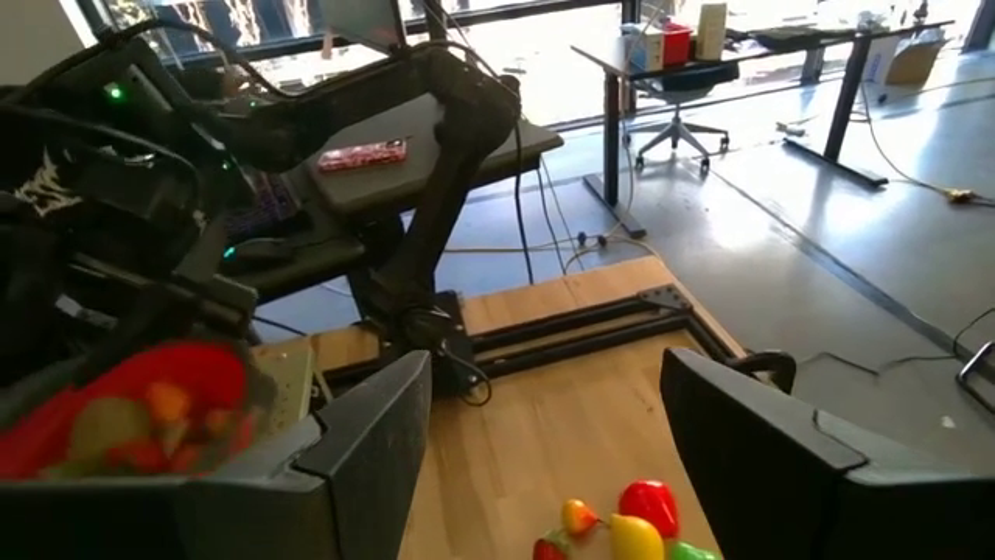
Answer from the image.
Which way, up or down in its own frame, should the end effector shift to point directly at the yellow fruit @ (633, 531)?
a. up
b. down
b. down

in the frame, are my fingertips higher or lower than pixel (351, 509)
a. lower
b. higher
b. higher

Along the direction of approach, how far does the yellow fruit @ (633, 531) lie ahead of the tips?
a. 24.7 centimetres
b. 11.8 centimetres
a. 24.7 centimetres

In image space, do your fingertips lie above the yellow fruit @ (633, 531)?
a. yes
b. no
a. yes

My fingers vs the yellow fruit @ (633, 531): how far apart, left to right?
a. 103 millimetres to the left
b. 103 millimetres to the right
b. 103 millimetres to the right

